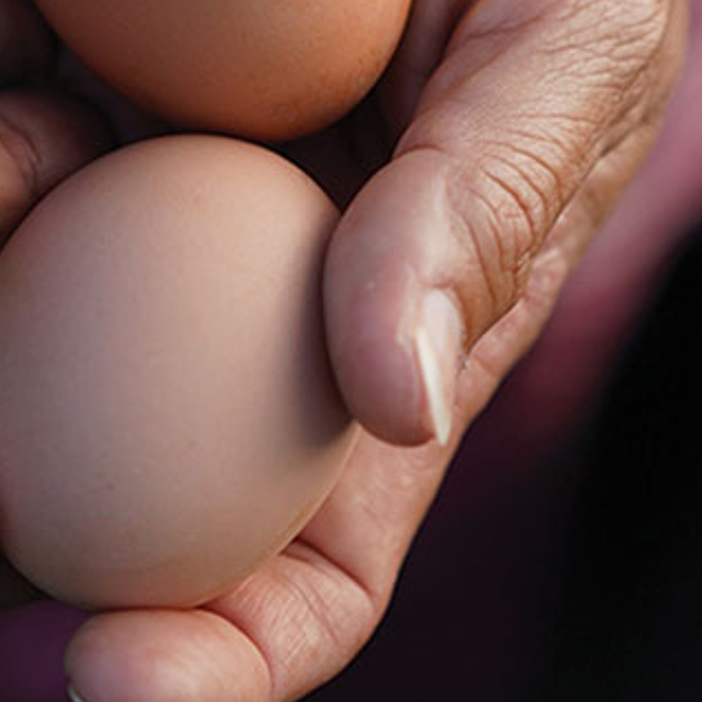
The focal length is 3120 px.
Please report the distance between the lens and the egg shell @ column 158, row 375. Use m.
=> It's roughly 0.342m from the lens.
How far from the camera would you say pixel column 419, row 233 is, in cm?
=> I'd say 32.1cm.
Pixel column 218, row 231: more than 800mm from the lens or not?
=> No
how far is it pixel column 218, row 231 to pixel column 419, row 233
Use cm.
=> The distance is about 3.3cm.
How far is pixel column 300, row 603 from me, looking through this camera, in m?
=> Looks like 0.348m.
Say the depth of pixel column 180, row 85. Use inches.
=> Somewhere near 14.3in.
